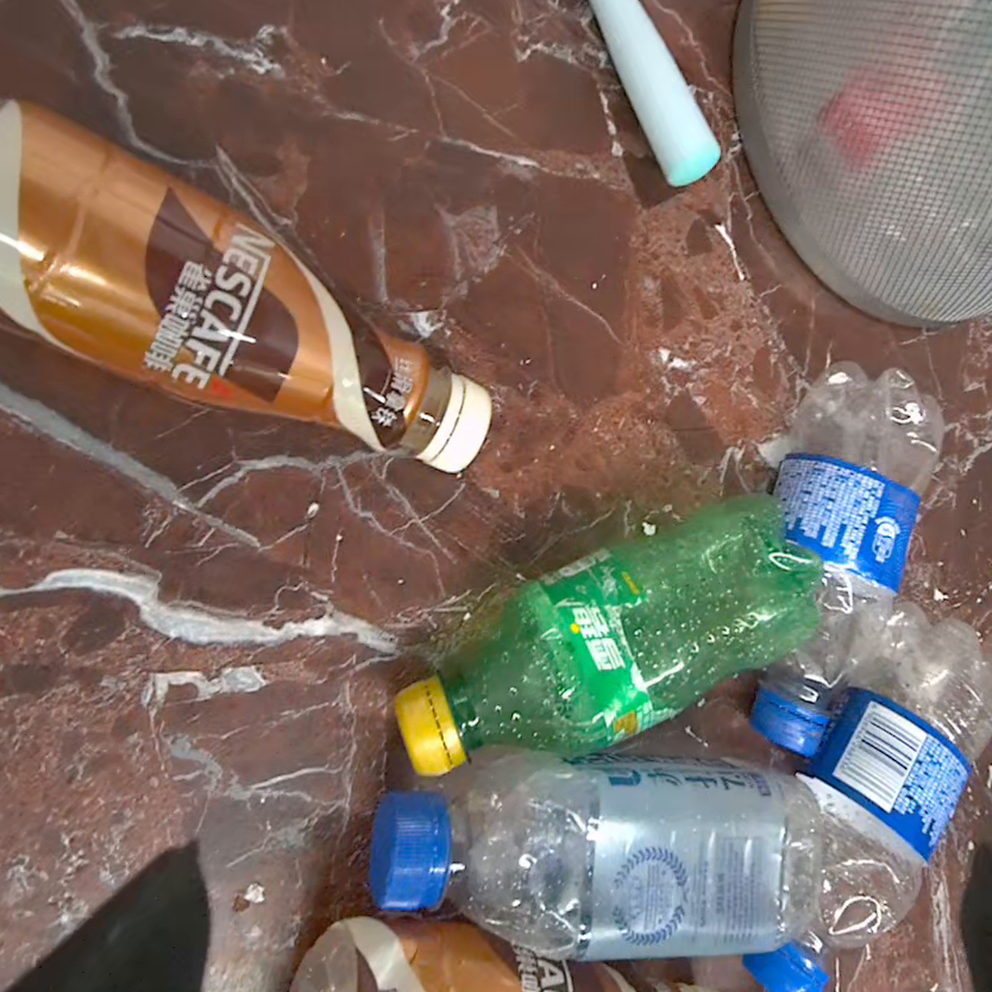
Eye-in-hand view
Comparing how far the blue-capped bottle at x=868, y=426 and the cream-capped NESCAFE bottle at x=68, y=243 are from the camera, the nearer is the cream-capped NESCAFE bottle.
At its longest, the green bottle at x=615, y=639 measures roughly 15.6 cm.
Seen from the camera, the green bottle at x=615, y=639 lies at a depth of 27.2 cm.
